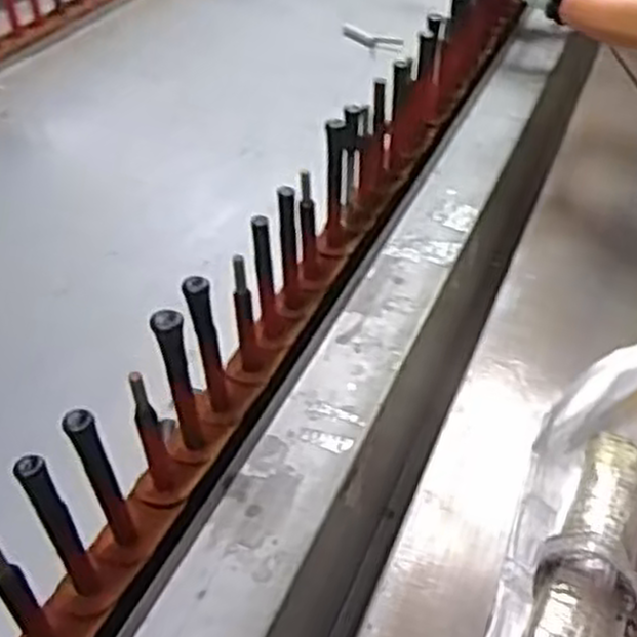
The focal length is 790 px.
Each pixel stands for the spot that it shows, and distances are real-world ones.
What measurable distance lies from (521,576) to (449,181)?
531 millimetres

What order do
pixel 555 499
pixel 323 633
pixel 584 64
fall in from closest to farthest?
pixel 323 633, pixel 555 499, pixel 584 64

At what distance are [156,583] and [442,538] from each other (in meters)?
0.335

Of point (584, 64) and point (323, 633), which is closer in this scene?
point (323, 633)

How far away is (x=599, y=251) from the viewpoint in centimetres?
120.6

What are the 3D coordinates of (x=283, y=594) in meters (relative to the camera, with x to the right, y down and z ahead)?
(-0.026, 0.216, 0.610)

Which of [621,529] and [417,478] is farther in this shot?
[417,478]

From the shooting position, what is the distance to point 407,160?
1.048 m

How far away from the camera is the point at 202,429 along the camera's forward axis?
27.16 inches

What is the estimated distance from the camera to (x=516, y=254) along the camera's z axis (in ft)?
4.054

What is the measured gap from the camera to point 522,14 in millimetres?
1552

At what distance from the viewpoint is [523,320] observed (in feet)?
3.695

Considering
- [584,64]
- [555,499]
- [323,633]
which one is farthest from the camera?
[584,64]

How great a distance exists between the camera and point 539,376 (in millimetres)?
1031

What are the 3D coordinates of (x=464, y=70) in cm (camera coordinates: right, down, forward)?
(23.0, -38.0, 125.2)

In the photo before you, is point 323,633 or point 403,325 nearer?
point 323,633

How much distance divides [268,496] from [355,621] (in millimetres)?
192

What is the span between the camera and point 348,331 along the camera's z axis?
84.2 cm

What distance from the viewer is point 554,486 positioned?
85.9cm

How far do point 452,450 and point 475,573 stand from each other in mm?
170

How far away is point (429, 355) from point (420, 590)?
267 millimetres

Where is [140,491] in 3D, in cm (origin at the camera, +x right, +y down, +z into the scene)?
(-13.9, 14.0, 65.2)

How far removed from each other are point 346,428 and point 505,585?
239 mm
